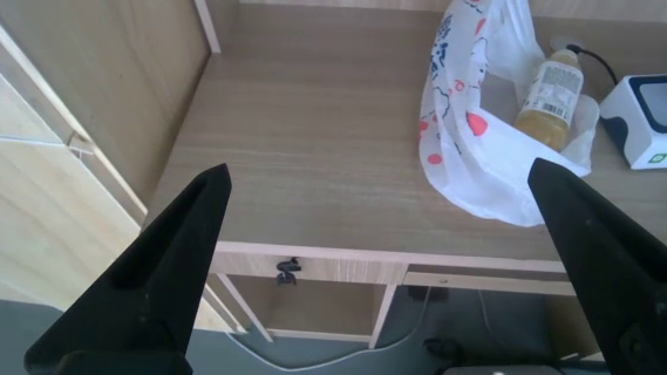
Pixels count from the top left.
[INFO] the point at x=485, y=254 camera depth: 0.434m
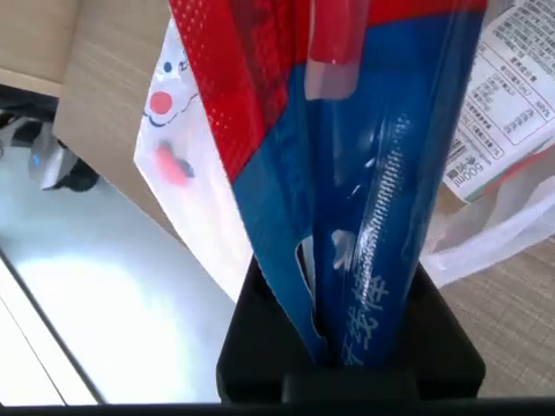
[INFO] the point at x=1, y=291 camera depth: 2.199m
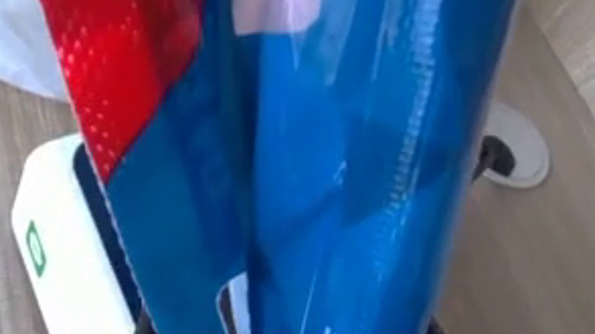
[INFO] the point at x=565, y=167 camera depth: 0.396m
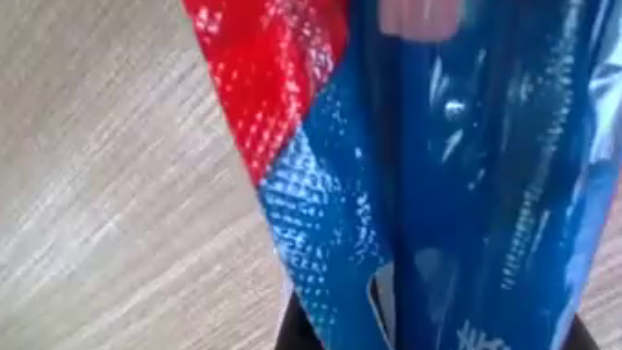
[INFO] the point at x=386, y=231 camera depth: 0.066m
